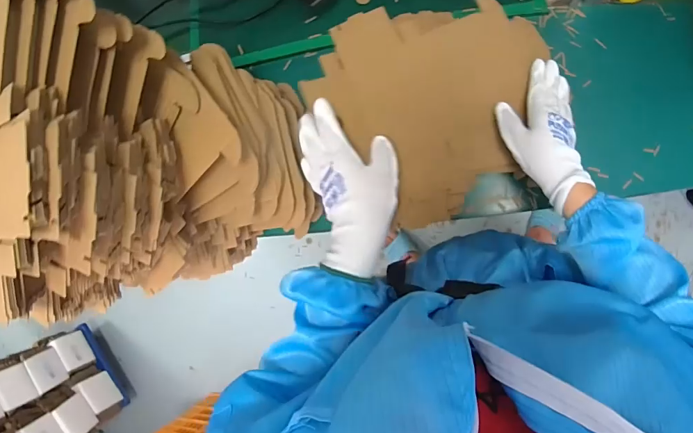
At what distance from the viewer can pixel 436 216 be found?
51.5 centimetres

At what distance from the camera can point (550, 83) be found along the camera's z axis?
0.442 m

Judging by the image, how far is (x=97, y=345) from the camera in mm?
1797

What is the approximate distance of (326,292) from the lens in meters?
0.378

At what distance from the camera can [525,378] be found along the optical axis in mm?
193

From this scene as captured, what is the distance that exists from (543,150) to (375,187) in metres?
0.177

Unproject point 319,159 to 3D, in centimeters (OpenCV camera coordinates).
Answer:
(-2.9, -5.9, 44.3)

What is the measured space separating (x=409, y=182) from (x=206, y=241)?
0.865 ft

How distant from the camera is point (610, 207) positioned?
35.6 centimetres

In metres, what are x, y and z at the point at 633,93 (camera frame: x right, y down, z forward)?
(0.431, -0.175, 0.519)

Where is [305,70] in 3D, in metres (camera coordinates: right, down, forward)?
(-0.067, -0.232, 0.659)

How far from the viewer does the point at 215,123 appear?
40.7 centimetres

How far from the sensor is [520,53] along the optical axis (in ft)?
1.568

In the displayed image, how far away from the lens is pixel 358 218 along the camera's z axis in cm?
39.8
